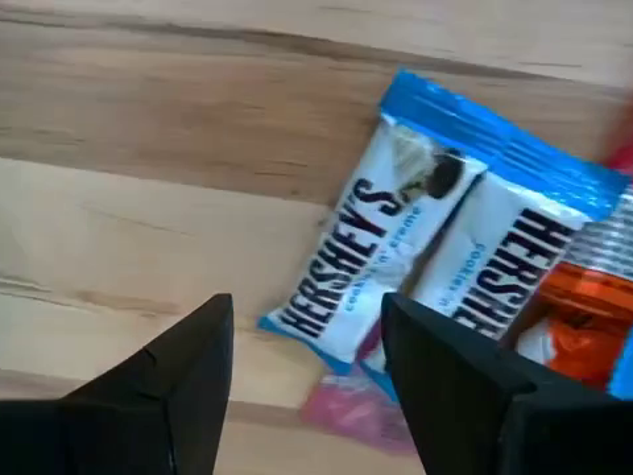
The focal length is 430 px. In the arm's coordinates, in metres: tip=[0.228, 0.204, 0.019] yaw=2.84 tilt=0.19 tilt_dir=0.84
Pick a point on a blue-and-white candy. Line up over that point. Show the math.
Blue-and-white candy: pixel (350, 284)
Going straight down, the gripper lands at: (314, 260)
Gap right in the image ≈ 0.010 m
Gap up in the image ≈ -0.006 m
Image right, in the arm's axes = (cos(yaw), sin(yaw)) = (cos(2.84), sin(2.84)) = (-0.955, 0.297)
Image up, in the arm's axes = (-sin(yaw), cos(yaw)) = (-0.297, -0.955)
Move = gap right · image right + gap up · image up = 0.010 · (-0.955, 0.297) + (-0.006) · (-0.297, -0.955) = (-0.008, 0.009) m
New position = tip + move = (0.228, 0.204) + (-0.008, 0.009) = (0.220, 0.213) m
Distance to move = √((-0.008)² + 0.009²) = 0.012 m
Lined up before the move (within 0.02 m)? 0.012 < 0.02, so yes
